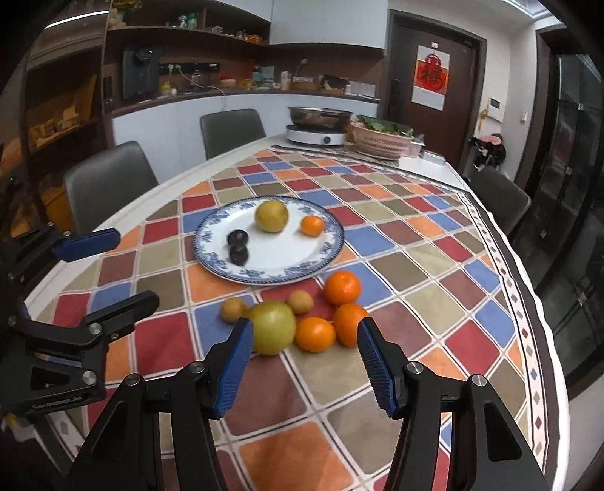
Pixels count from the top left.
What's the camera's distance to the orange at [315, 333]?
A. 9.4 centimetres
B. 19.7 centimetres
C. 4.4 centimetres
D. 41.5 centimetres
B

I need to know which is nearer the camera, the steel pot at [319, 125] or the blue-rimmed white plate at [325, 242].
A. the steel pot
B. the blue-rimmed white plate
B

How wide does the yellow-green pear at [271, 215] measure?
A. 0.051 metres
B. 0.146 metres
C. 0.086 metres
A

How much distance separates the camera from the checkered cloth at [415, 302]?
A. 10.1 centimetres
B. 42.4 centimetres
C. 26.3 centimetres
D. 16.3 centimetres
C

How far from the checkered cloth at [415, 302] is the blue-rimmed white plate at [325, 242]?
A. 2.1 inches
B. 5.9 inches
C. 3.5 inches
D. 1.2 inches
B

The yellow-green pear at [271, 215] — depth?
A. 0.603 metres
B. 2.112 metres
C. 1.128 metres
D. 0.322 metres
D

